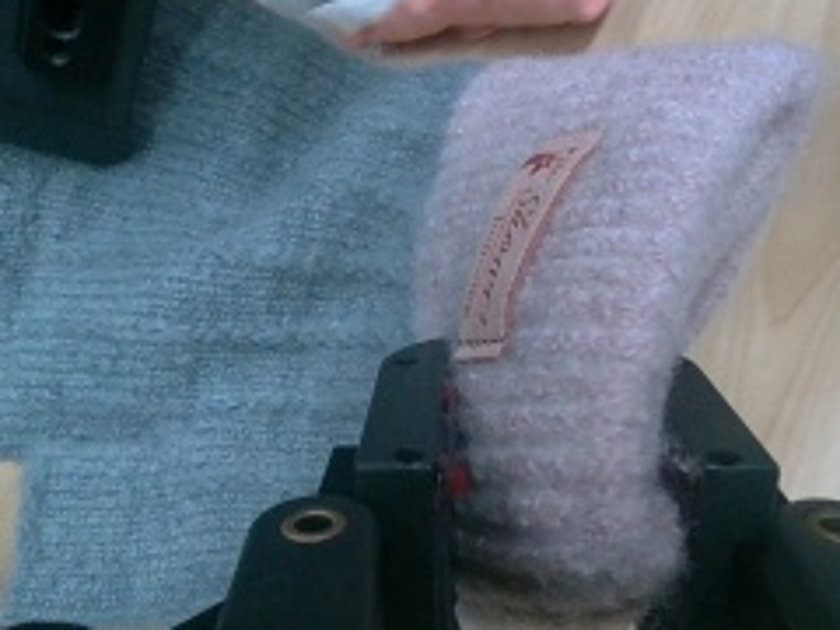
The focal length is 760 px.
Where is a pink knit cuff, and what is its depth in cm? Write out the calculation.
Location: (694, 110)
Edges: (487, 611), (650, 54)
Size in pixels = sqrt((650 - 487)**2 + (611 - 54)**2) = 580 px
Real size ~ 8.3 cm
Depth = focal length * real size / size in pixels = 760 * 8.3 / 580 = 10.9 cm
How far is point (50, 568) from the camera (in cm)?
10.8
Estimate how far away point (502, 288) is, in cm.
9.8
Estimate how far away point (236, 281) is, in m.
0.122
